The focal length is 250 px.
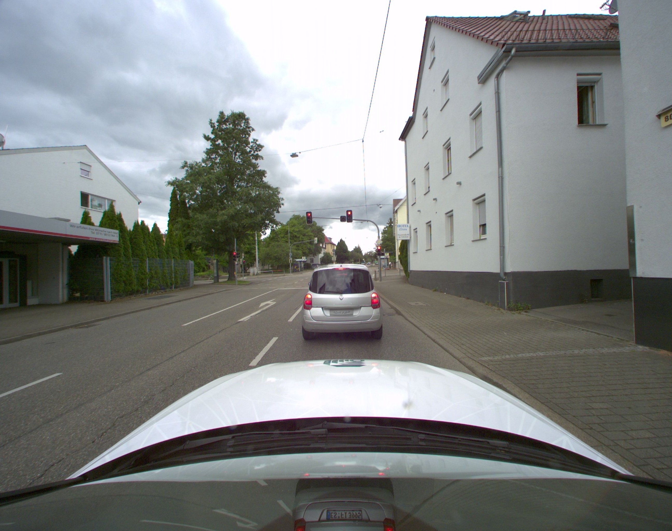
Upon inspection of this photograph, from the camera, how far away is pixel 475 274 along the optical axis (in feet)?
28.6

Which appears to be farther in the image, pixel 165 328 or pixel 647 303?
pixel 165 328

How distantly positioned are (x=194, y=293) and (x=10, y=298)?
7040 mm

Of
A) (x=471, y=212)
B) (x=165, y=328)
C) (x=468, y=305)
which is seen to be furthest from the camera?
(x=471, y=212)

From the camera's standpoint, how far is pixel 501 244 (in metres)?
7.13

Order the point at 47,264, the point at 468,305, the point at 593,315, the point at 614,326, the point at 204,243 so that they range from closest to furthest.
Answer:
the point at 614,326, the point at 593,315, the point at 468,305, the point at 47,264, the point at 204,243

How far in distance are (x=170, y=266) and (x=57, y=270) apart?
534 cm

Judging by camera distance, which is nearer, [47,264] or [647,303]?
[647,303]

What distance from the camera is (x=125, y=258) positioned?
13.1m

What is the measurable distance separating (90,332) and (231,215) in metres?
17.7

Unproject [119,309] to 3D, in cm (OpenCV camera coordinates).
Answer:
(-892, 182, 1012)

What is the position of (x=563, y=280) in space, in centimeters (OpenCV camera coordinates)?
(619, 45, 697)

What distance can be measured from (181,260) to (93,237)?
7648mm

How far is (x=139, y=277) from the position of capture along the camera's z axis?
1394 centimetres

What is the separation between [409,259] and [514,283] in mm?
9502

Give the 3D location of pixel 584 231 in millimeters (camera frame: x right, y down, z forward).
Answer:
(6815, -897, 7025)

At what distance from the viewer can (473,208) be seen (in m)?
8.86

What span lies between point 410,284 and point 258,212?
17.2 metres

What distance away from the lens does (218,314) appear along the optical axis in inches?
331

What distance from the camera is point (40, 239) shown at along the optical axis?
1033cm

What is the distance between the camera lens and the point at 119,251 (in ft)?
41.7

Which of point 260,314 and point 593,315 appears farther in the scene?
point 260,314

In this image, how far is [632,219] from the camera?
13.1 ft
